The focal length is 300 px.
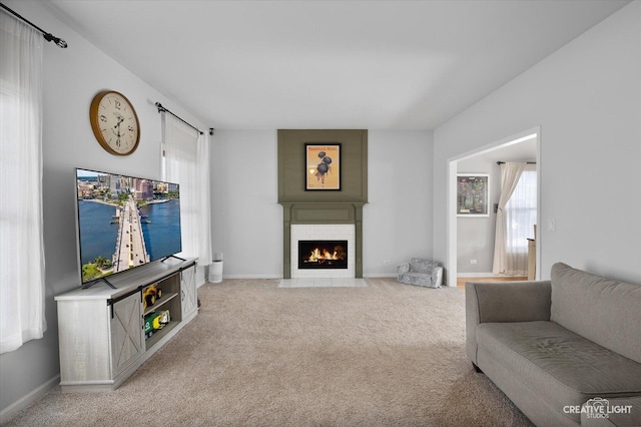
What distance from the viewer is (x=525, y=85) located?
3.11 m

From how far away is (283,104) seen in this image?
13.6 ft

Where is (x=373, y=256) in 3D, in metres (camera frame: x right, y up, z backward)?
(1.00, -0.81, -5.64)

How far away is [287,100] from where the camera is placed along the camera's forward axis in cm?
399

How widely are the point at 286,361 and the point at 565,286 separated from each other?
2.30m

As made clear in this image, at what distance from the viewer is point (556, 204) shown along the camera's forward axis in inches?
109

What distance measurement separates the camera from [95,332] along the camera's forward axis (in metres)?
2.15

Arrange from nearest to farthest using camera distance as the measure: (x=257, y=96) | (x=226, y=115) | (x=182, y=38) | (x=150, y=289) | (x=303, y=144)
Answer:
(x=182, y=38) < (x=150, y=289) < (x=257, y=96) < (x=226, y=115) < (x=303, y=144)

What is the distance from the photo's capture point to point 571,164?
260cm

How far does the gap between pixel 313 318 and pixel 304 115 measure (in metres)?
3.00

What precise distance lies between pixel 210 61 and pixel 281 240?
3.35m

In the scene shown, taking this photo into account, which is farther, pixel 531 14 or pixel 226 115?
pixel 226 115

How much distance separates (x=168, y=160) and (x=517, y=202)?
5974 millimetres

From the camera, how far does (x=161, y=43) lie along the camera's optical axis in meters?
2.60

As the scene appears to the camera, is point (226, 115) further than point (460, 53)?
Yes

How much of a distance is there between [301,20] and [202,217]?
11.6 ft

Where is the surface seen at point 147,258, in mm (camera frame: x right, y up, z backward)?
(-1676, -432, -2881)

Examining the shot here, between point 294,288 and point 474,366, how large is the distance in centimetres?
301

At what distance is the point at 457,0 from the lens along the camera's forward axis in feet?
6.72

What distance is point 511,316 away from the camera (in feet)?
7.71

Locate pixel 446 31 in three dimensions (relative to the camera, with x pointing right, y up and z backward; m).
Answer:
(1.02, 1.48, -2.42)

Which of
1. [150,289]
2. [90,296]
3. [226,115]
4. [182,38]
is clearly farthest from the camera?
[226,115]

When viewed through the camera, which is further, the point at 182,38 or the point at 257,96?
the point at 257,96
